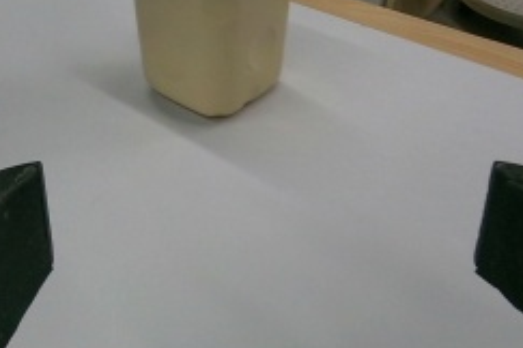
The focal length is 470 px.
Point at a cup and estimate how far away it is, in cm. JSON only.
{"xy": [216, 11], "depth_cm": 26.1}
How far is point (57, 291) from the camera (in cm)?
21.9
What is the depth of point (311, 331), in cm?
20.4
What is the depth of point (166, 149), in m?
0.297
